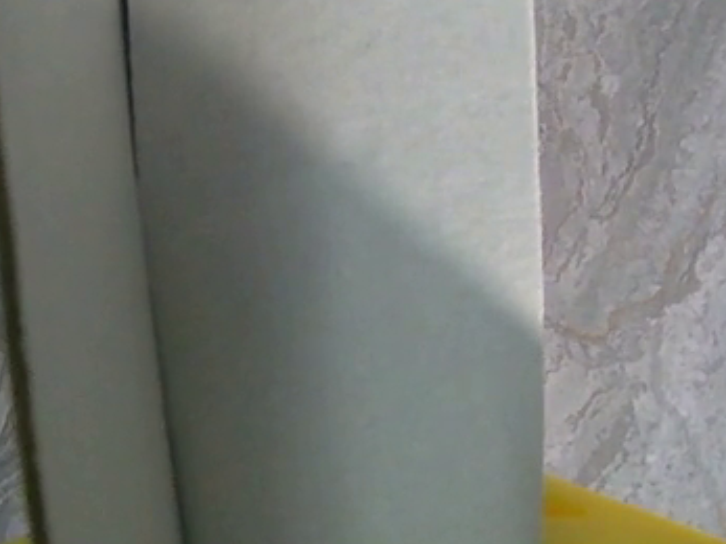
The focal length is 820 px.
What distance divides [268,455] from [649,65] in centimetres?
16.5

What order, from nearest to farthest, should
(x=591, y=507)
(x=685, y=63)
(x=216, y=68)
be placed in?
(x=216, y=68)
(x=591, y=507)
(x=685, y=63)

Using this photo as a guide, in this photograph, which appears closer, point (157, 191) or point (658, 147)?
point (157, 191)

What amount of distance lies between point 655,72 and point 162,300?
165mm

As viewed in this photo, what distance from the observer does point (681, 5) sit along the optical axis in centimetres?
19.0

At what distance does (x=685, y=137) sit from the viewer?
0.637 ft

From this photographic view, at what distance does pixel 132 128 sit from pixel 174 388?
1.9 centimetres

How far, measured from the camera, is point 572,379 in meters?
0.201

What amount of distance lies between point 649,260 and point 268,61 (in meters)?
0.162

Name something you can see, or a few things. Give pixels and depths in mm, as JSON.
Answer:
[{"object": "broad white panel", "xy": [327, 224], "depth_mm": 56}]

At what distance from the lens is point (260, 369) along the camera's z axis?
0.190 ft

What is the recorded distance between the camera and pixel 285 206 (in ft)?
0.184

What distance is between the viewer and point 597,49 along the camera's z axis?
0.629ft

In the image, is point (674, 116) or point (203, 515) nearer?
point (203, 515)

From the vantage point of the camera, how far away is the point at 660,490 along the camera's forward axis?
0.205 metres

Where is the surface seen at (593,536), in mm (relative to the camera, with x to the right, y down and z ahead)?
(20, 23, 75)

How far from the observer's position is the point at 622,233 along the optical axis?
0.646 feet

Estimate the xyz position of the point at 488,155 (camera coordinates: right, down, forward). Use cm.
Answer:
(0.9, -0.8, 5.8)
